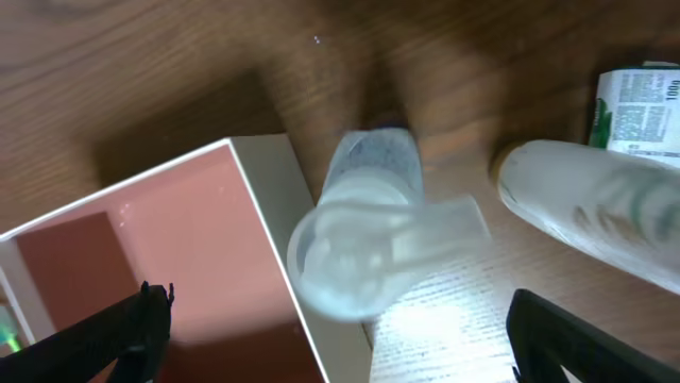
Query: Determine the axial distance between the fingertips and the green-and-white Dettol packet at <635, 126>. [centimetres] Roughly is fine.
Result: approximately 12 centimetres
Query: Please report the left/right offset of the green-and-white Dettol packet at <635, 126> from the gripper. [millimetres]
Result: right by 168 millimetres
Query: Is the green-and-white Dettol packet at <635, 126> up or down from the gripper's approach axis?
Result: up
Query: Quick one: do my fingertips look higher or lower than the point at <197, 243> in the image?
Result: lower
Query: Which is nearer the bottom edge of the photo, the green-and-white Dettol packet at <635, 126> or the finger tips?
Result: the finger tips
